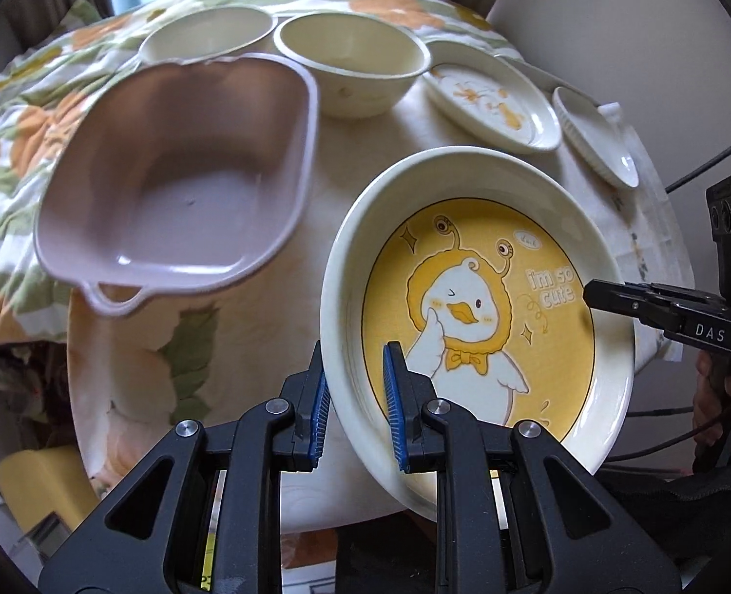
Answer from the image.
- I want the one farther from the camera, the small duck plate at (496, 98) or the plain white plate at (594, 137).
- It's the plain white plate.
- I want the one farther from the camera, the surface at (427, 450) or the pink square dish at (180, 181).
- It's the pink square dish at (180, 181).
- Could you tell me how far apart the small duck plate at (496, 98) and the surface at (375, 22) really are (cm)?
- They're about 16.6 centimetres apart.
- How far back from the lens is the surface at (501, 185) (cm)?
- The camera is 15.9 centimetres from the surface at (501, 185).
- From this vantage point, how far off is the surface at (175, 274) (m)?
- Somewhere near 0.142 metres.
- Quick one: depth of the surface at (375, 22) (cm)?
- That's 16.9 centimetres.
